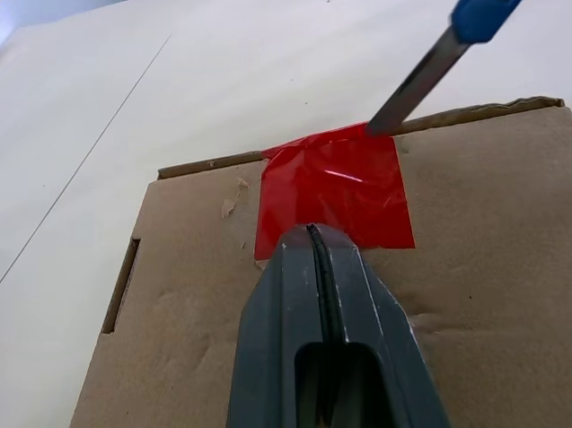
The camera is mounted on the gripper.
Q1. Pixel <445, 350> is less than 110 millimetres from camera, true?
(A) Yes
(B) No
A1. (A)

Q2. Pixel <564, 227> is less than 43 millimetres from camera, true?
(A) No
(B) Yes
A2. (A)

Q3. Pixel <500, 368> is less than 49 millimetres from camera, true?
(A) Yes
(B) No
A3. (B)

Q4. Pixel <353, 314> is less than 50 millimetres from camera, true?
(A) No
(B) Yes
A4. (A)

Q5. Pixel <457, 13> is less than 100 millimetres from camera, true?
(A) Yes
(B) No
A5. (A)

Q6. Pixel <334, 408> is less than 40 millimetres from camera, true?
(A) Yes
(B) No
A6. (B)

